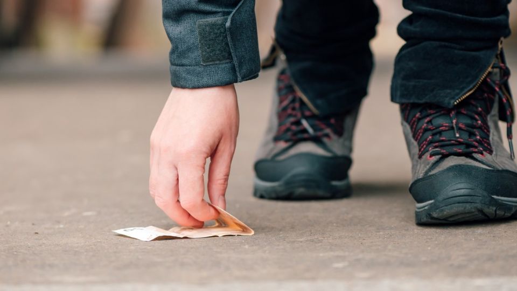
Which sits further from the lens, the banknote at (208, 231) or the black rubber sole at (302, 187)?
The black rubber sole.
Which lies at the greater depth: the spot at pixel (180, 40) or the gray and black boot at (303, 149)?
The gray and black boot at (303, 149).
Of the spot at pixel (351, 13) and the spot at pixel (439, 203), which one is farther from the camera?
The spot at pixel (351, 13).
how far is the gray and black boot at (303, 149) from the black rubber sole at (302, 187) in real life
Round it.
5 centimetres.
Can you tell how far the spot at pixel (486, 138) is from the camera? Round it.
117 centimetres.
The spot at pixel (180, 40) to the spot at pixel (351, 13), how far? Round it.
33 centimetres.
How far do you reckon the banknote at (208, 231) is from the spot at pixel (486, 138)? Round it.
29 centimetres.
